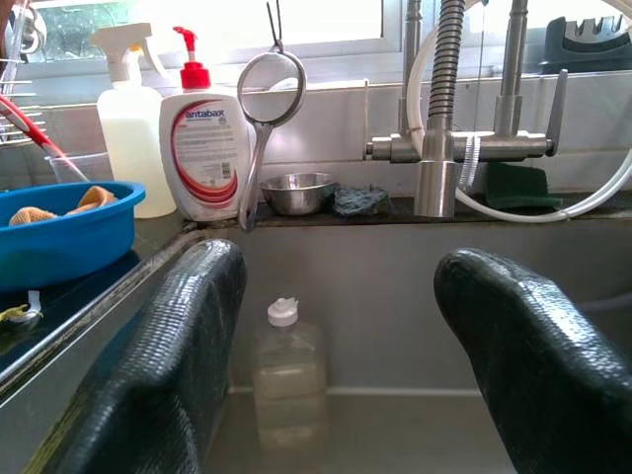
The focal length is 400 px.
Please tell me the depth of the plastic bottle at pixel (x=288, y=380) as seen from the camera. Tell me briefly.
Measured from the camera, the plastic bottle at pixel (x=288, y=380) is 15.7 inches away.
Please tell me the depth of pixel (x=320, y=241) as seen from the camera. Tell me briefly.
Measured from the camera, pixel (x=320, y=241) is 16.5 inches away.
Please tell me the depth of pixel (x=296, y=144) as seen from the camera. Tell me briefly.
Measured from the camera, pixel (x=296, y=144) is 17.6 inches away.
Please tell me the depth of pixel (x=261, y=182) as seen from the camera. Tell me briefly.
Measured from the camera, pixel (x=261, y=182) is 17.3 inches away.
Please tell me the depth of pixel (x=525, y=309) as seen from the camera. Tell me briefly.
Measured from the camera, pixel (x=525, y=309) is 2.6 inches away.
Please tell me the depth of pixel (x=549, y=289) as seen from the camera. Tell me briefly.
Measured from the camera, pixel (x=549, y=289) is 2.7 inches away.
